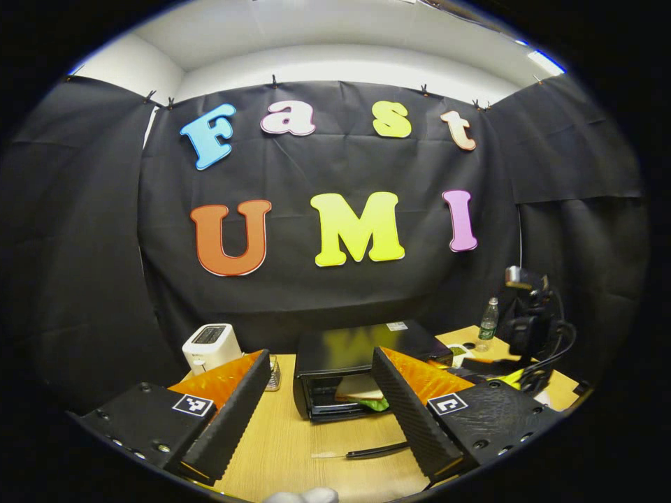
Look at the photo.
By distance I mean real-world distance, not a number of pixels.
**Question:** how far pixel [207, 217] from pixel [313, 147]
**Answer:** 49.6 cm

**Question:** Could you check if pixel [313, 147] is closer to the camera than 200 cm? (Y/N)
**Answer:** Y

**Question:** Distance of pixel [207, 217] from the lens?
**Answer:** 69.9 cm

